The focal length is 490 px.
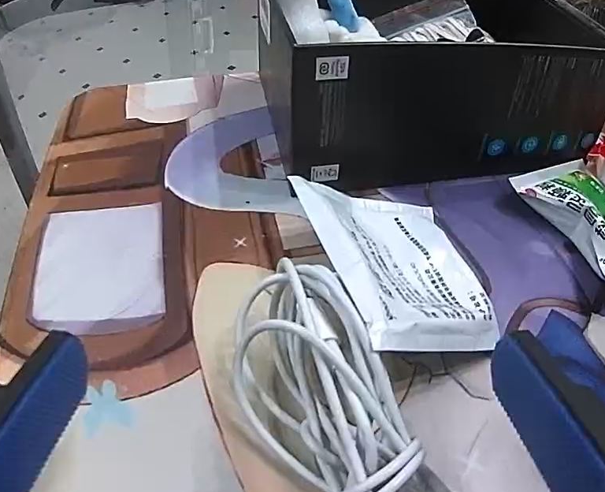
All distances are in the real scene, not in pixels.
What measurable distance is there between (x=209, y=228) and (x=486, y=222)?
0.125m

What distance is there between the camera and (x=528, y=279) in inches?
7.49

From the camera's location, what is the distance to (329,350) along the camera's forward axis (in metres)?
0.126

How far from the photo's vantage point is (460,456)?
0.141 metres

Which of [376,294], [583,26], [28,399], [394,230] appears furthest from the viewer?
[583,26]

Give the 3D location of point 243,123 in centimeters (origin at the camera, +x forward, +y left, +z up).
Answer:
(26.0, 3.2, 6.7)

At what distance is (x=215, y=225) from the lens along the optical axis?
0.678 feet

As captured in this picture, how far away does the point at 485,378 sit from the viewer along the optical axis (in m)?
0.160

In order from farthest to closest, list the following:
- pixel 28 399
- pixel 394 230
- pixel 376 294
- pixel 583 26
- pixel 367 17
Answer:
pixel 367 17
pixel 583 26
pixel 394 230
pixel 376 294
pixel 28 399

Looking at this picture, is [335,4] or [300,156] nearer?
[300,156]

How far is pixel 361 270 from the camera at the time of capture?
0.488 ft

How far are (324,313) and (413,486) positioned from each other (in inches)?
2.33

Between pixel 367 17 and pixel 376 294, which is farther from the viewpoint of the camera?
pixel 367 17

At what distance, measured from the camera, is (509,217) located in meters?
0.215

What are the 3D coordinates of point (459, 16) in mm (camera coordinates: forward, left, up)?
(267, -100, 141)

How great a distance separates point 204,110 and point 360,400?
0.201 m

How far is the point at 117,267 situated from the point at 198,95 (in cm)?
13.5

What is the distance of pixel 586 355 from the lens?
0.539ft

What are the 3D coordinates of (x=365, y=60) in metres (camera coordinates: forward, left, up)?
(0.174, -0.024, 0.070)

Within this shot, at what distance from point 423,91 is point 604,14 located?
3.623 ft

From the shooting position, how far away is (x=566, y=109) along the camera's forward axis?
0.211 meters

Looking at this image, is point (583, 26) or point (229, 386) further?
point (583, 26)

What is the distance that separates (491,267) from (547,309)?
0.031m
